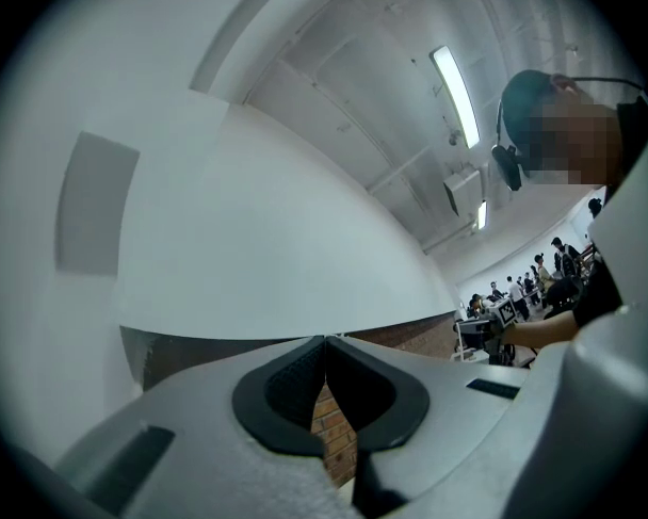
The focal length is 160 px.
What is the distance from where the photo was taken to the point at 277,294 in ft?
1.475

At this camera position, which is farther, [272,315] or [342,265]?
[342,265]

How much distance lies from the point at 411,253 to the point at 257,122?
7.732 ft

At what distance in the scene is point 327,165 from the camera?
4.684 feet

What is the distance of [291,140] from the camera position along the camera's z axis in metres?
1.146

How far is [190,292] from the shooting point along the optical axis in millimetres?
289

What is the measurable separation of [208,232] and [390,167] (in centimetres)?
211.2

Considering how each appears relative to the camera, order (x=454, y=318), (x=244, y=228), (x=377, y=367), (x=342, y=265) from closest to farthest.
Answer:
(x=377, y=367), (x=244, y=228), (x=342, y=265), (x=454, y=318)

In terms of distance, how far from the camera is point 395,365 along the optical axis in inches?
2.68

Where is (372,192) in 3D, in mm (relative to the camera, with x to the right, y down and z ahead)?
(644, -890, 1991)

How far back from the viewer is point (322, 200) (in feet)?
3.126

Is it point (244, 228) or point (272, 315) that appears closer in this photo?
point (272, 315)

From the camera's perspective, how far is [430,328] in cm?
168.7

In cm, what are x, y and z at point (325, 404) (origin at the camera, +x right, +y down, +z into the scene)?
(0.7, 55.9, 49.8)

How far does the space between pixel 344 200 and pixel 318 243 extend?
2.229 feet

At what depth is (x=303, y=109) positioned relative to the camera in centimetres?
113.2

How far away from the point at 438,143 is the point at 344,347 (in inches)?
100.93

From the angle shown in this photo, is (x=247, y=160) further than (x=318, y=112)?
No

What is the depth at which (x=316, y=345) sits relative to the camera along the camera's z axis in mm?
95

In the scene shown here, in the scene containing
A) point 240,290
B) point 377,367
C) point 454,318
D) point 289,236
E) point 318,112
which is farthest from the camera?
point 454,318

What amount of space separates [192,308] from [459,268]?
559.0 centimetres

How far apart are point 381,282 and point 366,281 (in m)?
0.186

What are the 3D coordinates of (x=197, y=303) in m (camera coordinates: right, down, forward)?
(-0.275, 0.096, 0.292)
